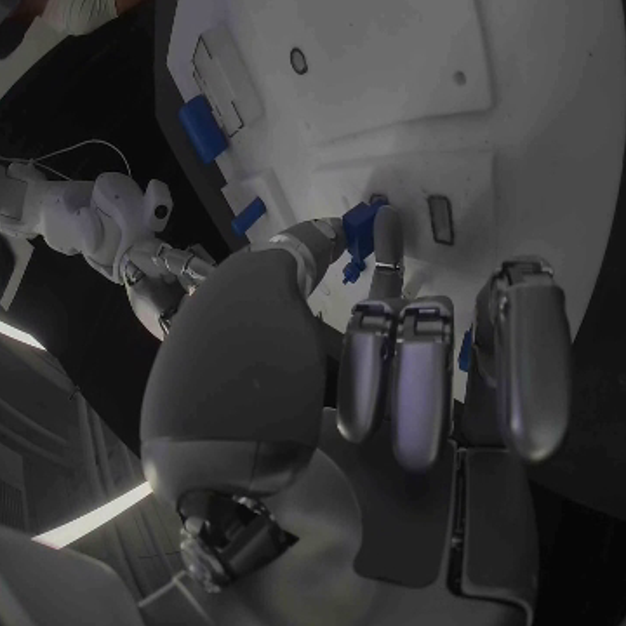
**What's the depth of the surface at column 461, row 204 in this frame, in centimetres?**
8.5 cm

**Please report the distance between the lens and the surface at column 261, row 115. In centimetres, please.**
15.7 cm

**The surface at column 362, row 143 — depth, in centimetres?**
11.3 cm

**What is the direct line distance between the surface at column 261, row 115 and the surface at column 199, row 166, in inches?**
11.7 in

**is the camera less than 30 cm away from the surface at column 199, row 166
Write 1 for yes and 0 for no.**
0

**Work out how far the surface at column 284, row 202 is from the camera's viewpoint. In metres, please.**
0.211 m

